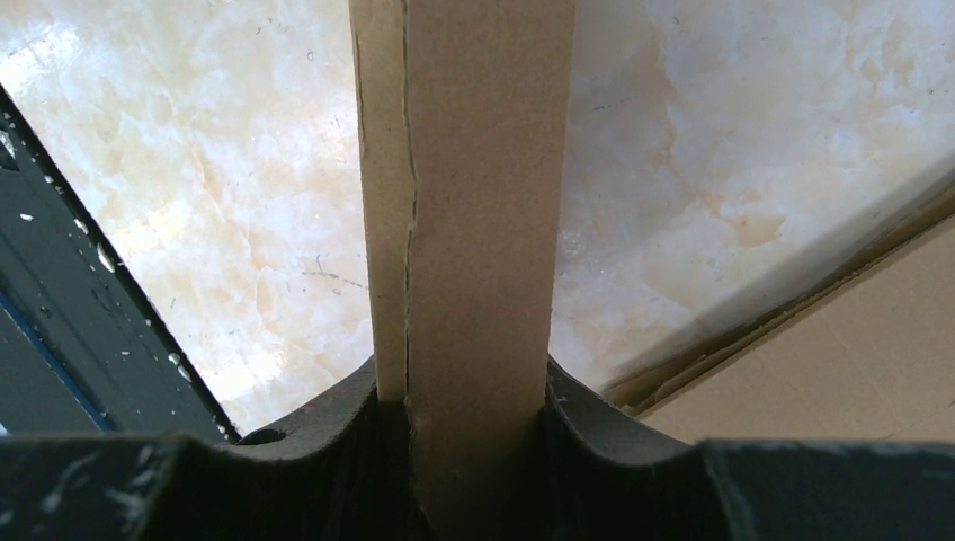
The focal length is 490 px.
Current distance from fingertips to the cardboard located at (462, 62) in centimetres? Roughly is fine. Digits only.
9

